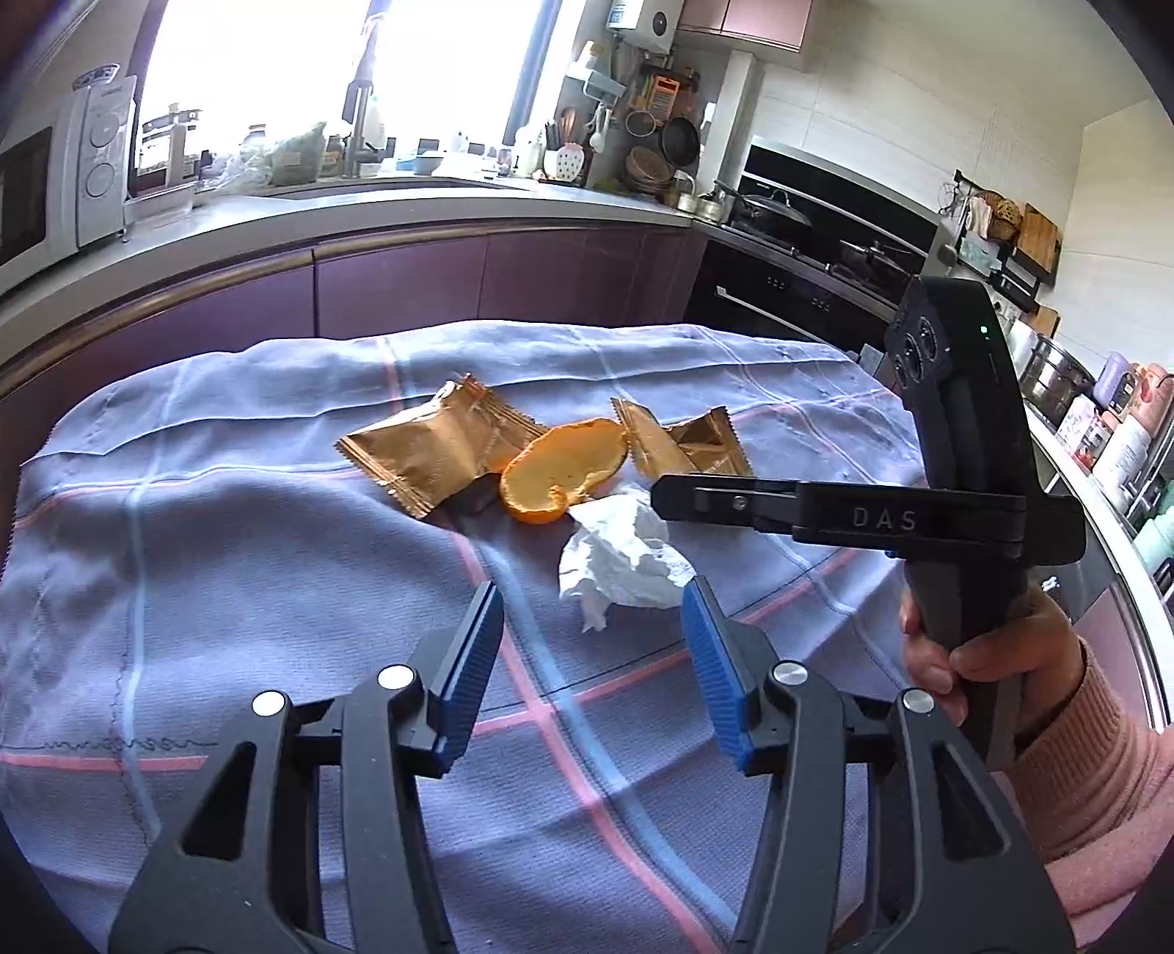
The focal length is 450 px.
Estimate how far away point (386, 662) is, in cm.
14.4
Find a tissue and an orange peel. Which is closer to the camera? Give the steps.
Tissue: at (617, 558), depth ≈ 16.8 cm
Orange peel: at (569, 461), depth ≈ 23.5 cm
Compare the depths: 16.8 < 23.5
Closer: tissue
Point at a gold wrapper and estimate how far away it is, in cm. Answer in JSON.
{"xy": [434, 448], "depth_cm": 21.3}
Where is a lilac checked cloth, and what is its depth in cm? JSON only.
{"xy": [271, 581], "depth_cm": 15.1}
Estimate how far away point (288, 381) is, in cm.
24.2
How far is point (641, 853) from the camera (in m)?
0.11
